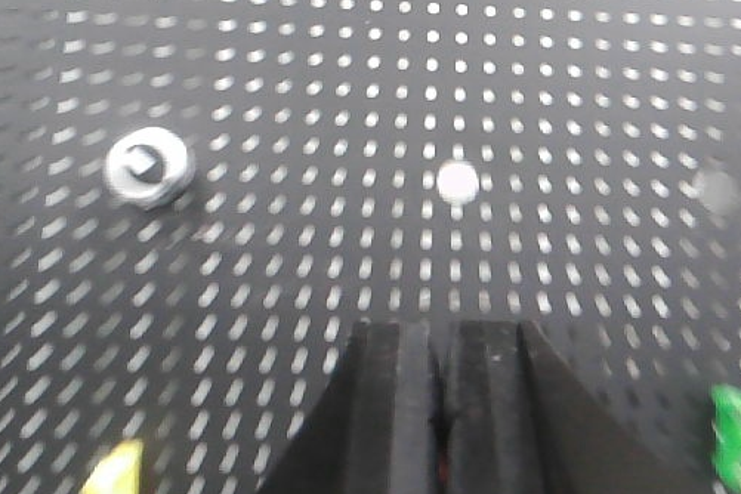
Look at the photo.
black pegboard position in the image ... [562, 71]
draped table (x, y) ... Draped table not found.
